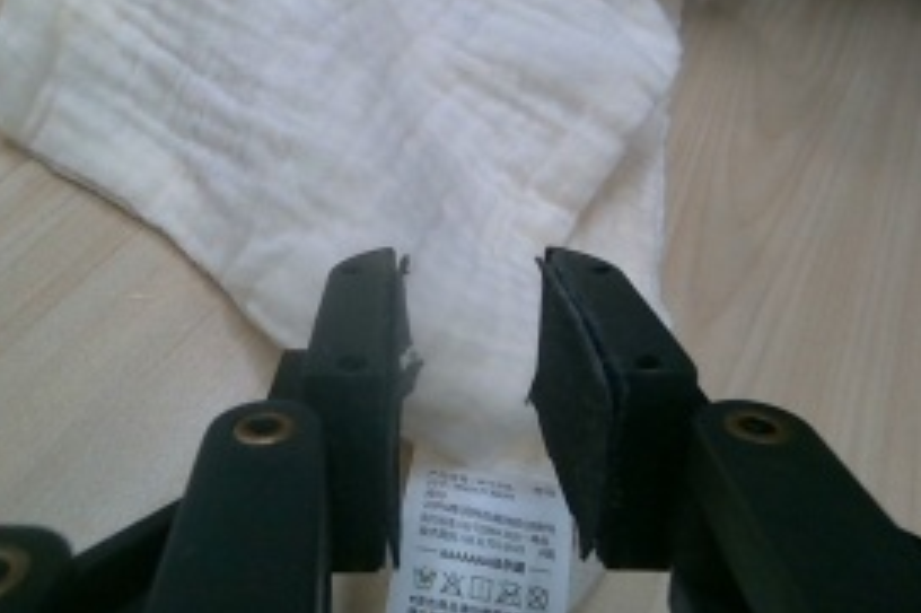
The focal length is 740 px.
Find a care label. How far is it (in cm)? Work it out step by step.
Position in the image: (472, 570)
Endpoints: (400, 566), (566, 578)
Span in the image = sqrt((566 - 400)**2 + (578 - 566)**2) = 166 px
Physical span ~ 3.1 cm
Depth = focal length * physical span / span in the image = 740 * 3.1 / 166 = 13.8 cm
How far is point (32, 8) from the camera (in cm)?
16.6
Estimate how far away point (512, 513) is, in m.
0.137
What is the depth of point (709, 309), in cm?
18.3
